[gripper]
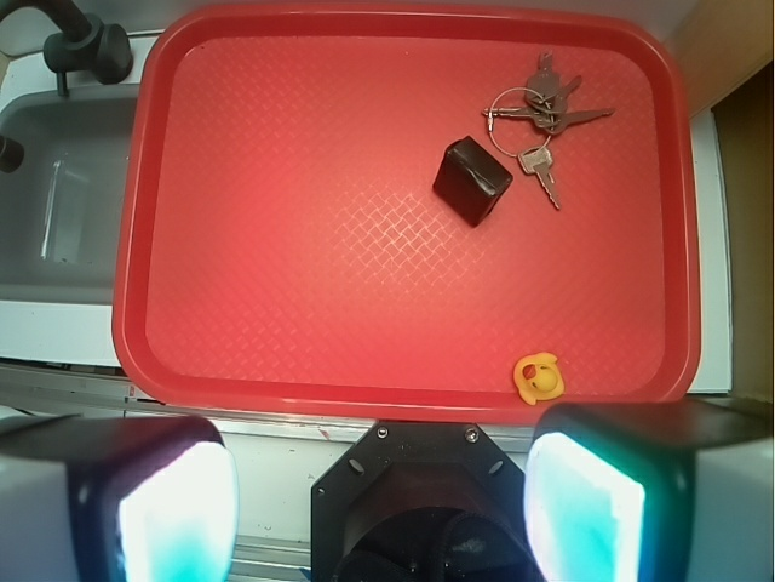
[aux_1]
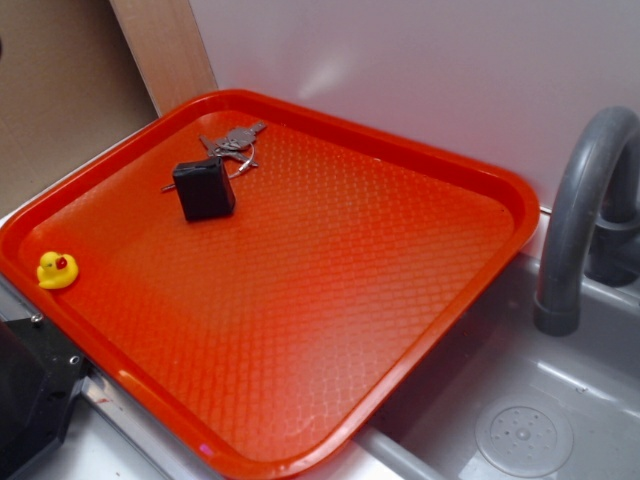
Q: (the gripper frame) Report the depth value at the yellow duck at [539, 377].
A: About 28.7 cm.
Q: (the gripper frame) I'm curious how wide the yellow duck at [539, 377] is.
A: About 3.5 cm.
